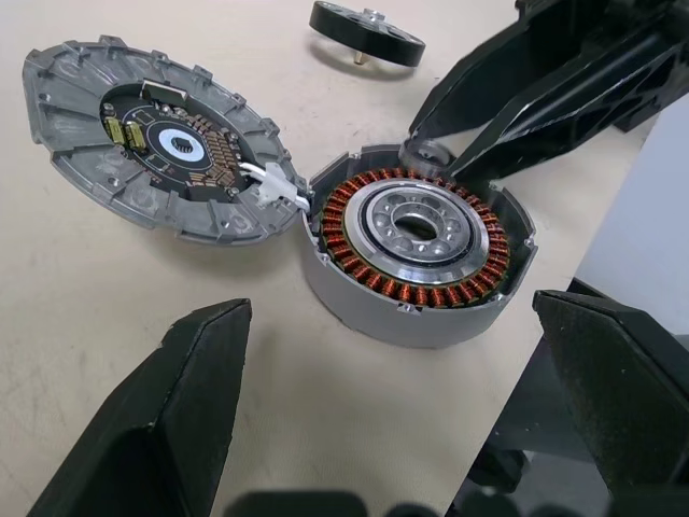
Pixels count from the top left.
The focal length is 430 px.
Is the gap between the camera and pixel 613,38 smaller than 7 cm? nope
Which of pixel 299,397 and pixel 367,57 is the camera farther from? pixel 367,57
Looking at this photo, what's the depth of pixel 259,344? about 14 cm
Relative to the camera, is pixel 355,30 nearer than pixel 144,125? nope
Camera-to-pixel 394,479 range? about 13 cm
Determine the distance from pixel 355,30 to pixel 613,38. about 16 cm
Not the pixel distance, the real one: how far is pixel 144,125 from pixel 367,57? about 20 cm
